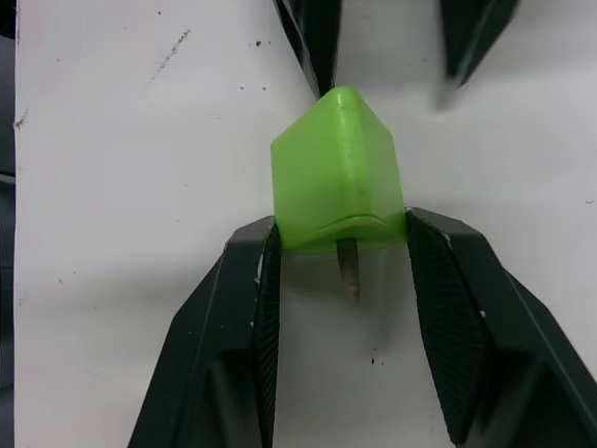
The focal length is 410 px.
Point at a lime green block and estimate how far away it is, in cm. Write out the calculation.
Pixel: (335, 165)
Edge pixels: (329, 92), (341, 238)
Size in pixels = sqrt((341 - 329)^2 + (238 - 92)^2) = 146 px
Actual size: about 3.2 cm
Depth = focal length * actual size / size in pixels = 410 * 3.2 / 146 = 9.0 cm
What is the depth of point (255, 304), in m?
0.065
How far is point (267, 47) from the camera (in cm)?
12.1
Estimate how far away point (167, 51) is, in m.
0.121
